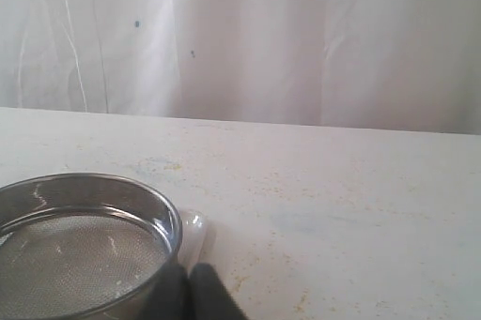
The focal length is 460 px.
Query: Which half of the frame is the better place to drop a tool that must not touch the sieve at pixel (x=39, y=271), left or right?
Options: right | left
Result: right
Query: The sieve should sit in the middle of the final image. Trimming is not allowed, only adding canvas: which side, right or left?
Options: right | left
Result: left
